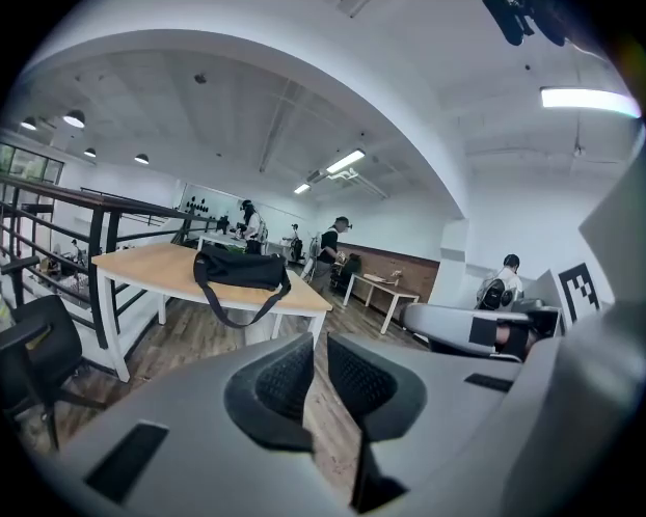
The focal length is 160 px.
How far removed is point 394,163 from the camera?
287.4 cm

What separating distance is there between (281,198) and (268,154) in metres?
2.02

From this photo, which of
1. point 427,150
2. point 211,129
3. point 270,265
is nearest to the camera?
point 270,265

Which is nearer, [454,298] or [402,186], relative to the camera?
[454,298]

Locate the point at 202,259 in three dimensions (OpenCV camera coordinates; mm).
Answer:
(-529, 3, 583)

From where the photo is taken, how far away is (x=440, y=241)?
2448 millimetres

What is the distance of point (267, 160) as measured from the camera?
4.53 m

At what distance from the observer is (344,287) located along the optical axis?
14.154 feet

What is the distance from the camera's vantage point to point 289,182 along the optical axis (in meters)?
5.92

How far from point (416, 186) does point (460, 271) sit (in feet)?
6.79

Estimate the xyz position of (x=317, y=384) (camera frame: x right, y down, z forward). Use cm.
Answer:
(-4.3, 103.1, 107.3)

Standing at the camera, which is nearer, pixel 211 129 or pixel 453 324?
pixel 453 324

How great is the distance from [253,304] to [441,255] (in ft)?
9.19

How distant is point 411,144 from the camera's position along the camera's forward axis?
3.532ft

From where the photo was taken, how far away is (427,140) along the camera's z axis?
1.21m

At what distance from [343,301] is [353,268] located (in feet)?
3.27

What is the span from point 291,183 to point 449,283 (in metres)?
6.16

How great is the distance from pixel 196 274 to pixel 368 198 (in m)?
4.47

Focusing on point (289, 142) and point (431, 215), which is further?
point (289, 142)

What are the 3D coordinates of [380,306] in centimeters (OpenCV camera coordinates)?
(129.5, 108.7, 332.4)

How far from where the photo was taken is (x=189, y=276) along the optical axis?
1.942 ft

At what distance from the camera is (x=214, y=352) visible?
1019 mm

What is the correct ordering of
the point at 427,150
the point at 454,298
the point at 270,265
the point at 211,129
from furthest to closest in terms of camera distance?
the point at 211,129 → the point at 454,298 → the point at 427,150 → the point at 270,265
